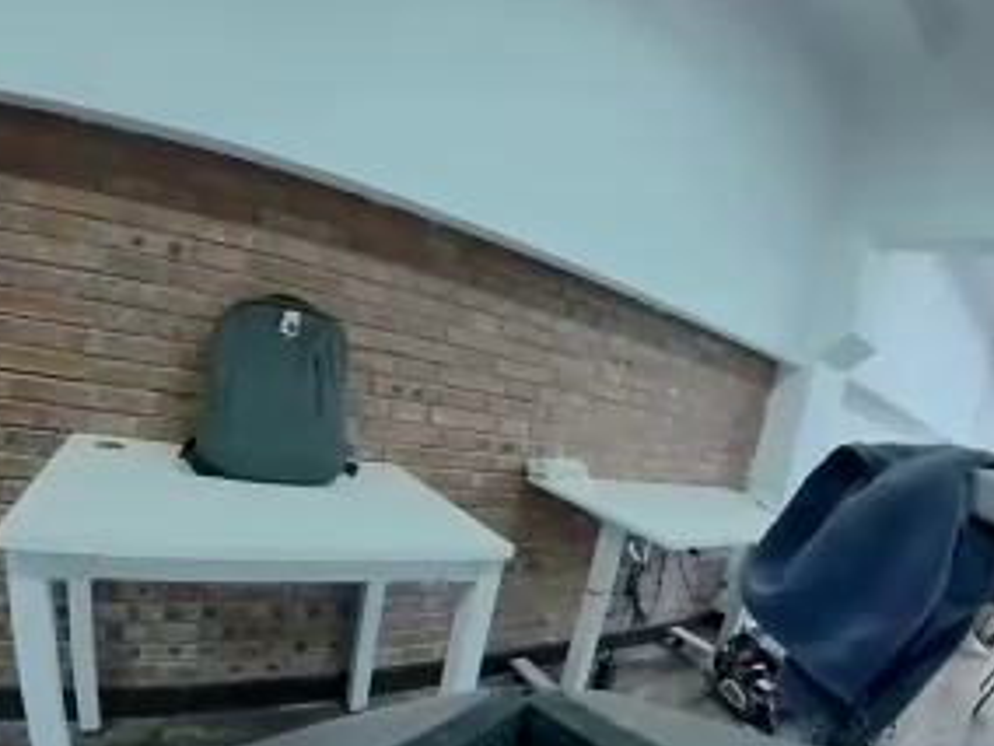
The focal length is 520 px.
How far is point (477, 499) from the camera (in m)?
1.62
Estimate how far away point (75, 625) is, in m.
0.98
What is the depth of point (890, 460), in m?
0.27
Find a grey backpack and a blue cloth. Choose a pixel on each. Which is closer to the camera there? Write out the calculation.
Grey backpack: at (274, 411), depth ≈ 97.7 cm
Blue cloth: at (873, 572), depth ≈ 25.1 cm
Compare the depths: 25.1 < 97.7
Closer to the camera: blue cloth
